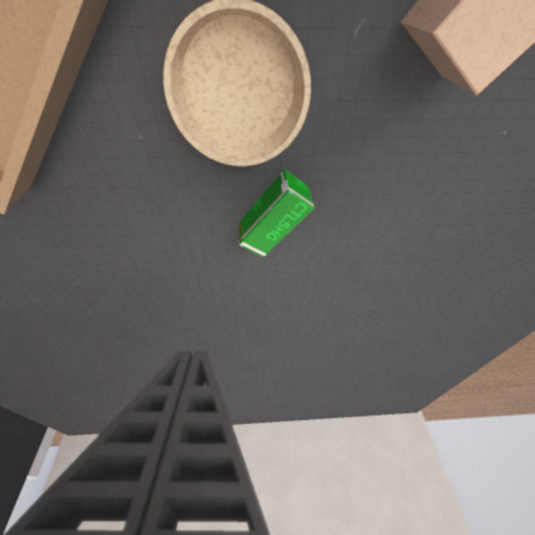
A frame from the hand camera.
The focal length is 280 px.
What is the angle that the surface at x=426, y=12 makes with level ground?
About 90°
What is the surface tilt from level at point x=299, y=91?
About 76°
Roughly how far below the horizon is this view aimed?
About 42°
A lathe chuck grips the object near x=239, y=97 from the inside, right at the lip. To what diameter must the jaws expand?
About 7 centimetres
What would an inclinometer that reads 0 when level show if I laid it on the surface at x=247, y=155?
About 77°
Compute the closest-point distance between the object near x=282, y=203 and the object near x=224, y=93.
About 2 centimetres
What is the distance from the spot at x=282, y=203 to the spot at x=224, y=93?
About 7 centimetres
